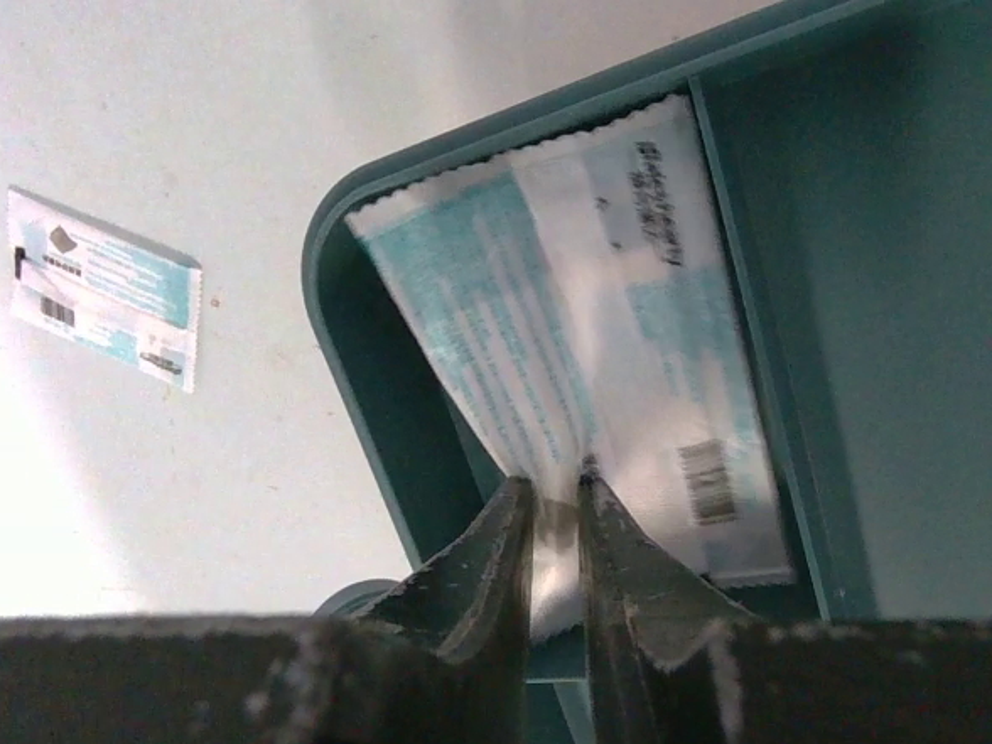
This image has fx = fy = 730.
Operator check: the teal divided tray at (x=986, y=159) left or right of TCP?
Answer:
right
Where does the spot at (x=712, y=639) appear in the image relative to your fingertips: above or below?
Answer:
below
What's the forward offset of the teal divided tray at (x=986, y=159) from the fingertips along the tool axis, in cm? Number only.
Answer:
2.0
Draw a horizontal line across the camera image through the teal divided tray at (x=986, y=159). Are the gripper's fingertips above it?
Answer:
no
